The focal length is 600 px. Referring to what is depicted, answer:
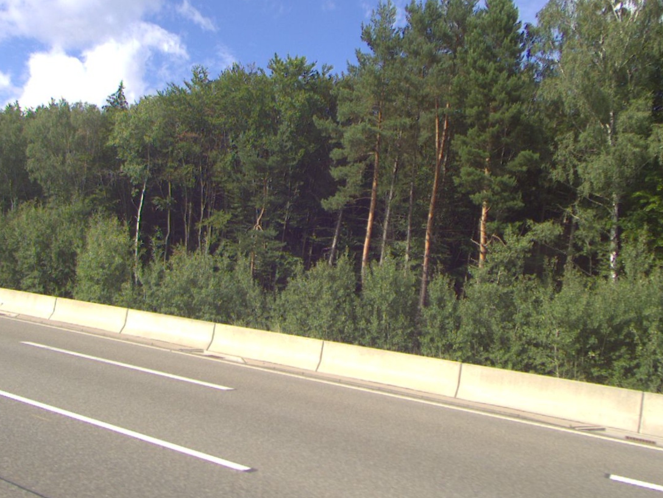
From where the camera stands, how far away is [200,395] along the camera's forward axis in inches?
360

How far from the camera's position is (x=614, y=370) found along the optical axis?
85.9ft

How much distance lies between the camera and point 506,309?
29254 mm

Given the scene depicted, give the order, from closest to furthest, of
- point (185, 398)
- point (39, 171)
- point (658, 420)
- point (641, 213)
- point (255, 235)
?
point (185, 398) < point (658, 420) < point (641, 213) < point (255, 235) < point (39, 171)

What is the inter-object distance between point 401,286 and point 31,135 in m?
42.5

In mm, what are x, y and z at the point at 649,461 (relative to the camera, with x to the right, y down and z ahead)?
(4696, 3038, 8995)

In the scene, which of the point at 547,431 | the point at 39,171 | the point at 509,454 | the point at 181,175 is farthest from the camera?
the point at 39,171

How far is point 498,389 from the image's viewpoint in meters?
13.0

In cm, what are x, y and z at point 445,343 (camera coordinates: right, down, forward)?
(552, 449, 2955)

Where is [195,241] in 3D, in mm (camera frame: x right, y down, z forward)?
(-13720, -707, 60357)

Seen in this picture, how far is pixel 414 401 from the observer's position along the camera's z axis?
1213 centimetres

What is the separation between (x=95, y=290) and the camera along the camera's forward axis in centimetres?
4049

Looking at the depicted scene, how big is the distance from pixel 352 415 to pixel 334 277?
911 inches

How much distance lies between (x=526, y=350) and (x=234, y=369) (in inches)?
760

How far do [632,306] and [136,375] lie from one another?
73.9ft

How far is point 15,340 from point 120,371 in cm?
414

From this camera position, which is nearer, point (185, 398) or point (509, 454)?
point (509, 454)

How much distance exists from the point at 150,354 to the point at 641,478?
10.6 metres

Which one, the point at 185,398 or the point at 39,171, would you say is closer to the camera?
the point at 185,398

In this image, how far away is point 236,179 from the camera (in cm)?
4339

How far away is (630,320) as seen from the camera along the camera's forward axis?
26265 mm

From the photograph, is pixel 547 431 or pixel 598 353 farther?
pixel 598 353

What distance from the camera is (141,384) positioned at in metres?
9.36
